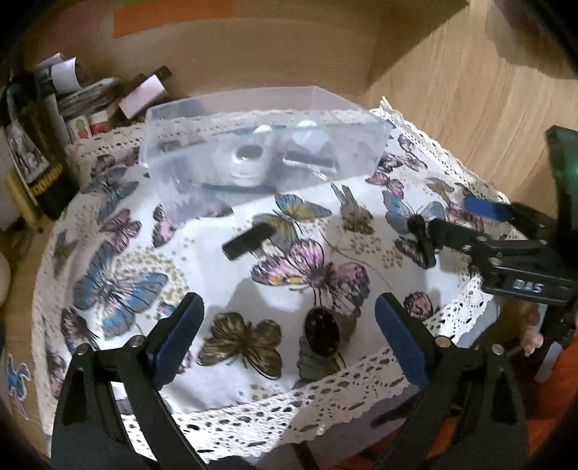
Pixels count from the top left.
Relative to the camera, point [305, 96] sits at a depth of 12.2 in.
Comparing point [229, 118] and point [153, 204], the more distant object is point [229, 118].
Looking through the camera, point [443, 170] is about 12.2 in away.
Seen from the camera, point [165, 346] lies at a depth of 2.6 in.
Looking through the camera, point [345, 191] is about 9.5 in away.
The estimated depth of point [454, 243] from the camera is 4.9 in.
The 3D distance between point [165, 346] and point [305, 96] comes to 14.4 in.
